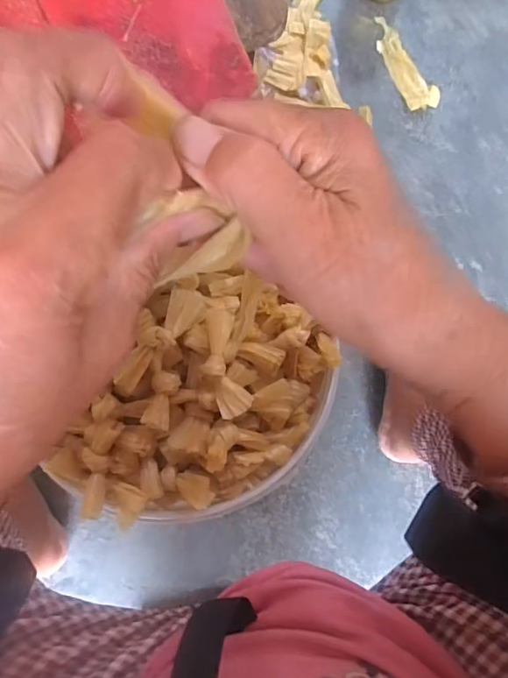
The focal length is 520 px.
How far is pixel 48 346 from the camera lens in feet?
0.433

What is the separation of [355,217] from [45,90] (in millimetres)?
87

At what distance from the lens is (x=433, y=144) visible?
29.27 inches

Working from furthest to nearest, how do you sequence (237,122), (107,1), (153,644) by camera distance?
1. (153,644)
2. (107,1)
3. (237,122)

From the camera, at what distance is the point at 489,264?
72.8cm

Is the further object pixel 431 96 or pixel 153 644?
pixel 431 96

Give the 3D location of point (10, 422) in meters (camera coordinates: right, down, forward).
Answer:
(-0.067, 0.023, 0.142)

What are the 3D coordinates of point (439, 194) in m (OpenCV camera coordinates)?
(0.263, -0.206, 0.734)

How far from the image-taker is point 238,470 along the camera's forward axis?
383mm

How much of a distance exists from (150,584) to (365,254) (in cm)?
60.5

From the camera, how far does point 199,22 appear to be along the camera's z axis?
239 mm

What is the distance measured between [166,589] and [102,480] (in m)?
0.332

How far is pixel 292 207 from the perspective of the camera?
0.150m

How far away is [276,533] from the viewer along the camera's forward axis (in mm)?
649

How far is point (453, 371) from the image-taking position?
0.167 m

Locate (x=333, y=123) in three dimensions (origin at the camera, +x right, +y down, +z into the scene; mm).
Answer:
(24, -67, 160)

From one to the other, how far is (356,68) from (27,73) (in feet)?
2.392

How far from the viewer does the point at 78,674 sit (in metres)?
0.297

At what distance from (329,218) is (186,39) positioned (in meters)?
0.143

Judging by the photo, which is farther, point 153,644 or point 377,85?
point 377,85

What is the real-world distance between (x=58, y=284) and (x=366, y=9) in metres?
0.818

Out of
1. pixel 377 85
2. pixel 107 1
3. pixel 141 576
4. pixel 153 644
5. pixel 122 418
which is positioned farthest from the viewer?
pixel 377 85

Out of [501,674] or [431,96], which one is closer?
[501,674]
